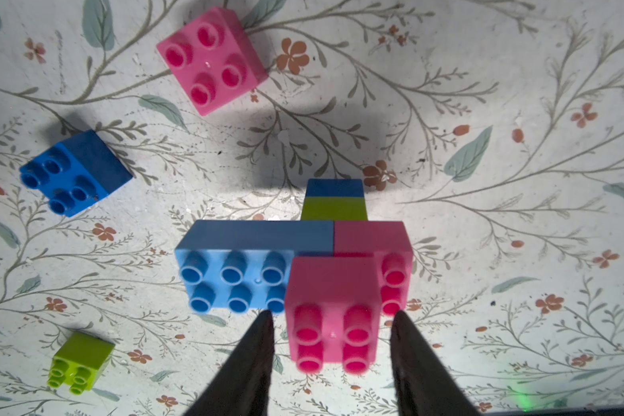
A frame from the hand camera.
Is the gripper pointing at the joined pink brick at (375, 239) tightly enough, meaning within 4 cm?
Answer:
Yes.
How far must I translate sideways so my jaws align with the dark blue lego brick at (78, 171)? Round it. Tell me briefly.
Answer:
For the dark blue lego brick at (78, 171): 13 cm left.
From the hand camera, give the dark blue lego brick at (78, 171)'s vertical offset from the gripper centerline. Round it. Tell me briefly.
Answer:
Just 3 cm up.
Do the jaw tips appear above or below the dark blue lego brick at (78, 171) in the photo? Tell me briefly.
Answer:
The jaw tips appear below the dark blue lego brick at (78, 171) in the photo.
